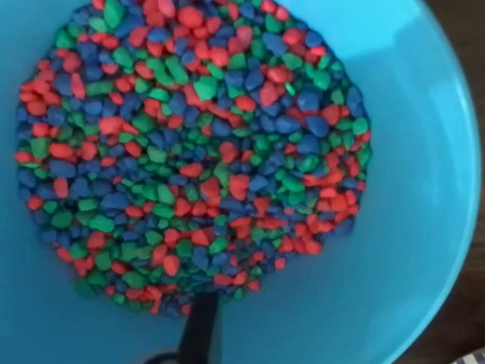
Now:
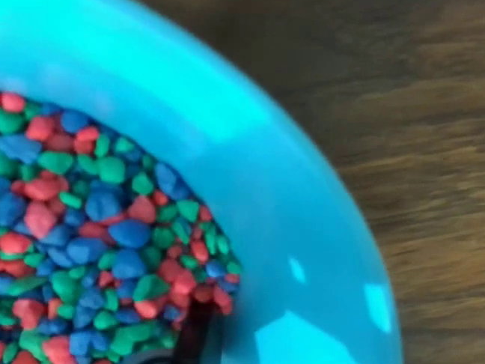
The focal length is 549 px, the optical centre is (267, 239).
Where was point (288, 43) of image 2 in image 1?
out of view
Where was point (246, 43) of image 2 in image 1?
out of view
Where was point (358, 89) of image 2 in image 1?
out of view
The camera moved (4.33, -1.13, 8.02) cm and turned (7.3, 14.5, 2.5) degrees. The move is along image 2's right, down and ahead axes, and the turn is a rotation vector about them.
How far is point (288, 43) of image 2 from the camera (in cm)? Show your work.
In image 1: out of view, so can't triangulate
Depth by eye ~ 14.1 cm
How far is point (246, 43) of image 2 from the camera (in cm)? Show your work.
In image 1: out of view, so can't triangulate
Depth by eye ~ 13.8 cm
